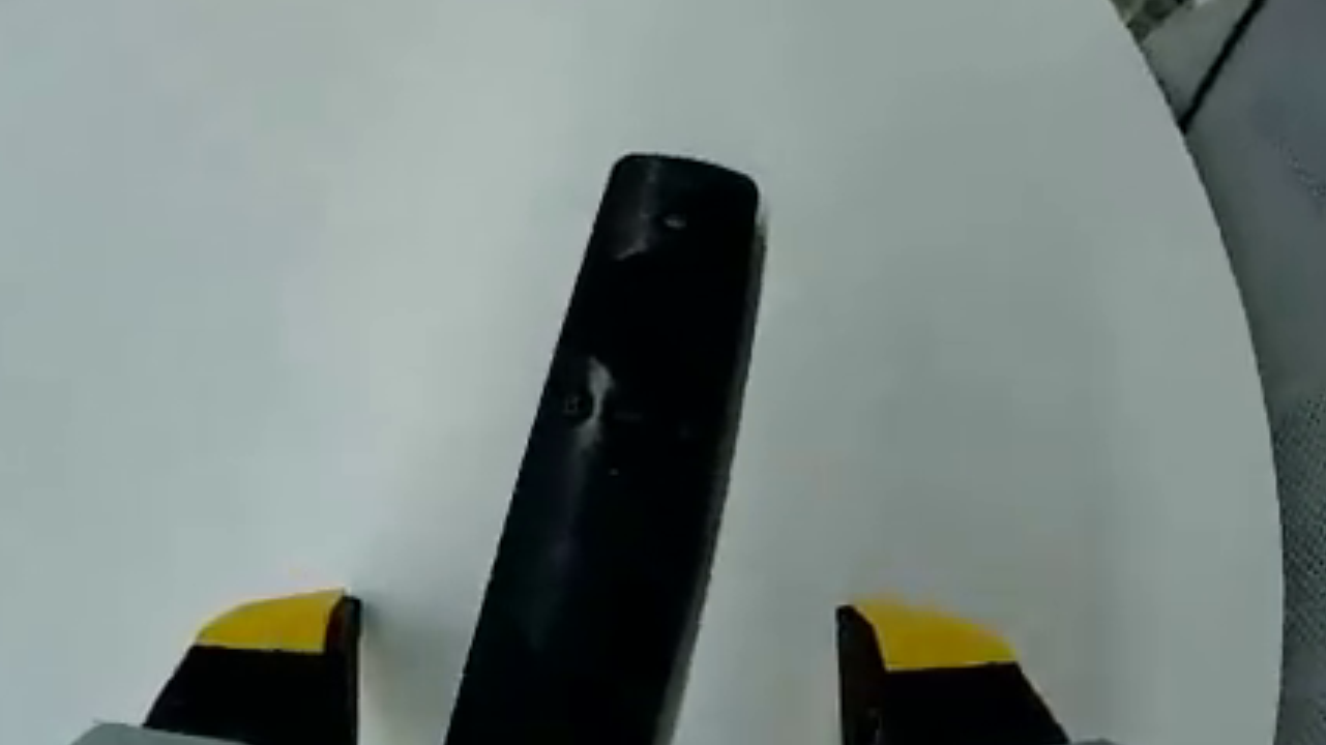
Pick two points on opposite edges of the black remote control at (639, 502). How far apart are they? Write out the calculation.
Real span ≈ 4.0 cm
Edges: (519, 469), (717, 524)
Span in pixels = √((717 - 519)² + (524 - 469)²) = 205 px
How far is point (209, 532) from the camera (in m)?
0.124
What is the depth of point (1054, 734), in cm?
5.5
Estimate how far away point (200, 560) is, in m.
0.121
